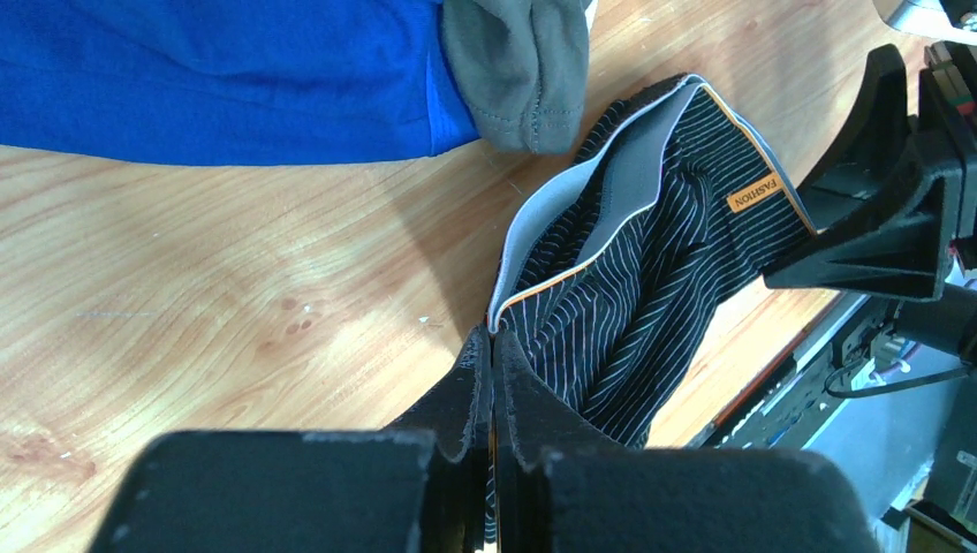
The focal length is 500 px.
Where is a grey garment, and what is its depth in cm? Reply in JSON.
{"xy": [514, 40], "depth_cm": 15.2}
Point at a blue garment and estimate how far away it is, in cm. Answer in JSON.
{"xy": [153, 81], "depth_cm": 14.3}
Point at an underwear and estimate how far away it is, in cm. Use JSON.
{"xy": [649, 230], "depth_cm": 26.4}
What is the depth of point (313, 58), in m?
0.149
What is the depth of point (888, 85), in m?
0.227
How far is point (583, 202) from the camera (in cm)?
22.4
